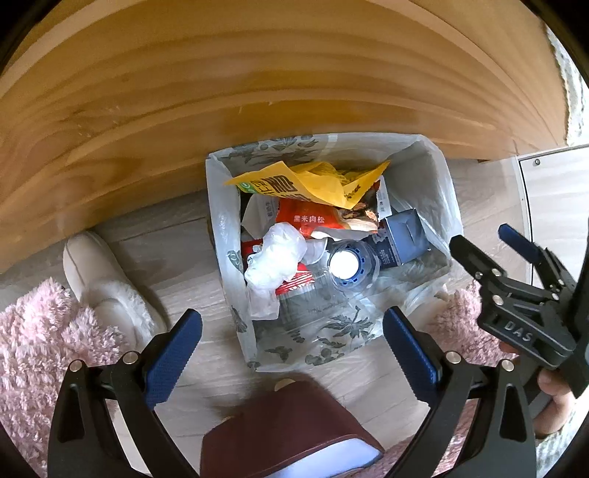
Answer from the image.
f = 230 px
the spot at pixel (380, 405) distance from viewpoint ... 44 cm
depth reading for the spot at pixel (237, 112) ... 12 cm
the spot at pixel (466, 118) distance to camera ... 16 cm
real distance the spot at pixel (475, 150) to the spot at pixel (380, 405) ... 63 cm
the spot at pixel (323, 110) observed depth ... 14 cm
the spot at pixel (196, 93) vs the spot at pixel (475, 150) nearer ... the spot at pixel (196, 93)
